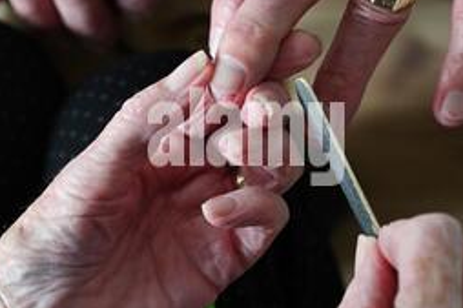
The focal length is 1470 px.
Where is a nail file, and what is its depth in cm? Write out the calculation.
Position in the image: (336, 157)
Opposite edges: (299, 79), (374, 236)
Apparent size = √((374 − 299)² + (236 − 79)²) = 174 px
Actual size ≈ 6.7 cm
Distance = focal length × actual size ÷ apparent size = 1470 × 6.7 ÷ 174 = 56.6 cm
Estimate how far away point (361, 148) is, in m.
0.683
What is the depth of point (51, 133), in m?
0.680
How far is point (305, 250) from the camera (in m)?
0.652
